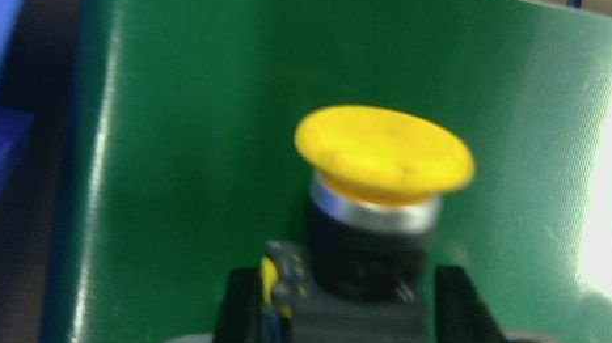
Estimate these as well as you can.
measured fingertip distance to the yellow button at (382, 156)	4.5 centimeters.
